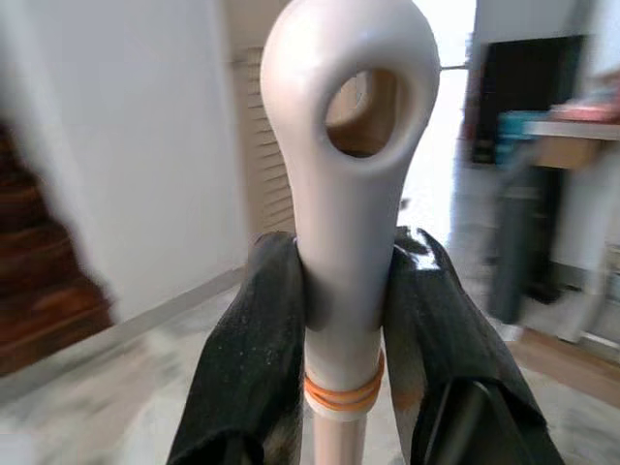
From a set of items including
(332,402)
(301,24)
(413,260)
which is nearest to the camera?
(301,24)

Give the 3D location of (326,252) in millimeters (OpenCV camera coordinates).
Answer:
(2, 4, 76)

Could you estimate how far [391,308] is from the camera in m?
0.077

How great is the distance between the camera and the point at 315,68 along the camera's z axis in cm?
5.8

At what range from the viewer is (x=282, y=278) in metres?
0.072

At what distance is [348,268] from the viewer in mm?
77

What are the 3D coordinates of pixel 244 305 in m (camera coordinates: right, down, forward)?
(-0.012, 0.013, 0.067)

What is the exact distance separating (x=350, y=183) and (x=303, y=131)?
0.011m

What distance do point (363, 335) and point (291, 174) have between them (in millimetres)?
43

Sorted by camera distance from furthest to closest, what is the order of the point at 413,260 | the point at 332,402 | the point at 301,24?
the point at 332,402 → the point at 413,260 → the point at 301,24

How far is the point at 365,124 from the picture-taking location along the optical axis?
70 millimetres

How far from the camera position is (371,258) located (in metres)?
0.077

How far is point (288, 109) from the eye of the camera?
61mm

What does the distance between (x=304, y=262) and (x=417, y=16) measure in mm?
48

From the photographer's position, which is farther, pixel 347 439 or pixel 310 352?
pixel 347 439

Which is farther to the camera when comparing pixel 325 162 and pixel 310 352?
pixel 310 352

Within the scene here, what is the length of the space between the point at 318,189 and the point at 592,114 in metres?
1.053

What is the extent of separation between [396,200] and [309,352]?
4.6cm

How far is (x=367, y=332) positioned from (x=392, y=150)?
0.045m

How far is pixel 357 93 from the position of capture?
2.68 inches

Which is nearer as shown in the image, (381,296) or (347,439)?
(381,296)

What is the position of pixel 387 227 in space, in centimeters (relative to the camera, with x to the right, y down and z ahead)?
(1.4, 0.0, 7.4)

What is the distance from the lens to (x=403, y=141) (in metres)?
0.067
